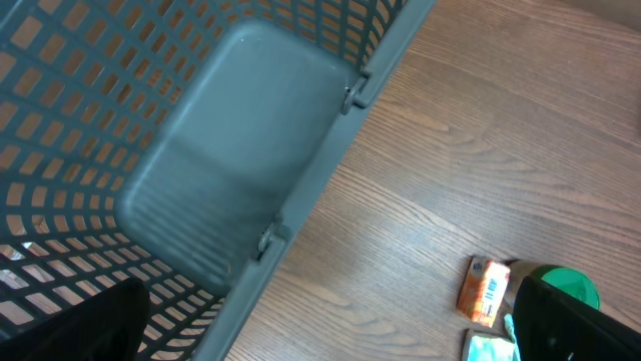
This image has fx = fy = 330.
Moving straight along its axis, the tool tip reaches the level of the green round cap after 7.7 inches.
The grey basket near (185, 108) sits 18.3 inches from the camera.
In the photo, the green round cap is found to the right of the gripper.
The left/right displacement of the grey basket relative to the tool tip is 7.7 inches to the left.
